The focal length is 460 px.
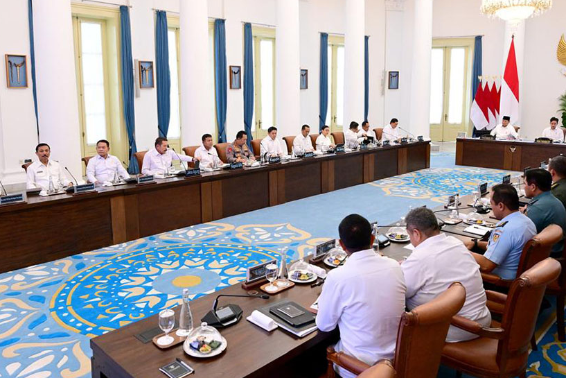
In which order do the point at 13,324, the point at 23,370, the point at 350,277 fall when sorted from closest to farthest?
the point at 350,277
the point at 23,370
the point at 13,324

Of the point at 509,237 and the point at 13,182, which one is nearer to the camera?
the point at 509,237

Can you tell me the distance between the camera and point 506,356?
2512 mm

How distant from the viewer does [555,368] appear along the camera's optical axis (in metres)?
3.31

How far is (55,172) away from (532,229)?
5.47 meters

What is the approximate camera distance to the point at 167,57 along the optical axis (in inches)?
398

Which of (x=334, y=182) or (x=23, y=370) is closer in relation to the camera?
(x=23, y=370)

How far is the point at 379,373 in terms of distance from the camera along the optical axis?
1.57 meters

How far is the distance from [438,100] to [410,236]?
14.3 meters

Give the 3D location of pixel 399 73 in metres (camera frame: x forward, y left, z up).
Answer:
(15.61, -3.87, 3.89)

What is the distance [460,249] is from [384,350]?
0.72 metres

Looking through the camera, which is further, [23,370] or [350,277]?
[23,370]

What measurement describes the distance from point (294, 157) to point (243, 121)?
4380 mm

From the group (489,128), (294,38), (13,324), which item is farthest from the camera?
(489,128)

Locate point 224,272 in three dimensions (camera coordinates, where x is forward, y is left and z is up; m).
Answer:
(4.87, 0.62, -0.87)

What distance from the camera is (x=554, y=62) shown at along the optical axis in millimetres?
13958

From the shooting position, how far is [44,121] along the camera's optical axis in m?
6.59

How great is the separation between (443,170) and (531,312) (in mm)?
9038

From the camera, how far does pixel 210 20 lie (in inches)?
431

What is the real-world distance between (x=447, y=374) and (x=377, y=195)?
542cm

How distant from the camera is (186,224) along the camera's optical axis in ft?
21.0

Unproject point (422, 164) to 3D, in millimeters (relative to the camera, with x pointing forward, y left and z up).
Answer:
(11244, -3298, 596)

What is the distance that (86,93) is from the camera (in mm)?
9505
